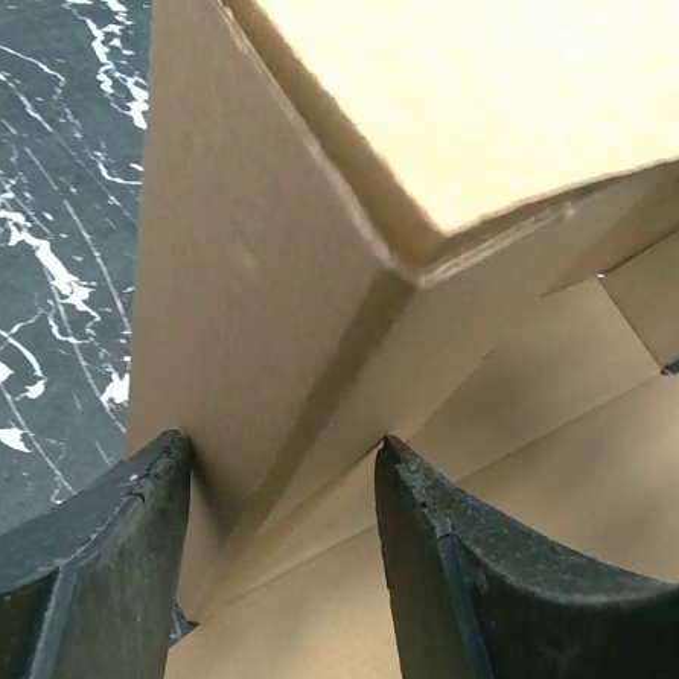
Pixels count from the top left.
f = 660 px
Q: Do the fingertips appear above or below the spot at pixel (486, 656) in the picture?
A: above
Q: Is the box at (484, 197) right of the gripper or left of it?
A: right
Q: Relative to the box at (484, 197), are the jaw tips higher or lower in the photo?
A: lower
